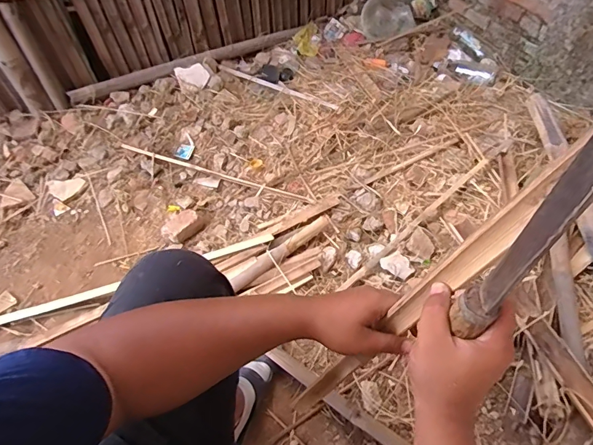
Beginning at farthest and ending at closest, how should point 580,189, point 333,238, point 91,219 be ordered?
point 91,219
point 333,238
point 580,189

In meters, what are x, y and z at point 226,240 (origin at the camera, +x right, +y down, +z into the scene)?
(-0.194, 0.049, 1.135)

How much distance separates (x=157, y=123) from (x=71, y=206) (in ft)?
1.315

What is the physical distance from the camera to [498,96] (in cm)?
138.9

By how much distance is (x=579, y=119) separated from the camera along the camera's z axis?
129.1 cm

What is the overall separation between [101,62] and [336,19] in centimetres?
96.5

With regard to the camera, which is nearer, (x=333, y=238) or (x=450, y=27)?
(x=333, y=238)

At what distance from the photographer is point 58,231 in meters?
1.229

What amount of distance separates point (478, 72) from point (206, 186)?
108.8 cm

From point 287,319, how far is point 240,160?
93.2 cm

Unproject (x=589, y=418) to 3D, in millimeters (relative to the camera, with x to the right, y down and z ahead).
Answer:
(563, 377, 785)

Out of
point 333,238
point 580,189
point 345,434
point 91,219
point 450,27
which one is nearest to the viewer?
point 580,189

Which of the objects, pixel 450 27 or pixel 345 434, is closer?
pixel 345 434

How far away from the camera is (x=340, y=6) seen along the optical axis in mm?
1800

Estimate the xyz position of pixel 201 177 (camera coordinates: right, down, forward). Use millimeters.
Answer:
(-300, -143, 1290)

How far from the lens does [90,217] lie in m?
1.236

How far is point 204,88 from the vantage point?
1.494 metres

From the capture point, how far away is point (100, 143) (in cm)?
136.6

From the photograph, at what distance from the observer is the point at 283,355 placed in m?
0.932

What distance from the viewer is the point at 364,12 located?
1.719 metres

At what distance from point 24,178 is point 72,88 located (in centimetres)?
37.3

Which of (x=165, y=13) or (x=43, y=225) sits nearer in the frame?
(x=43, y=225)

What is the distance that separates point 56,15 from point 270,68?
738 millimetres
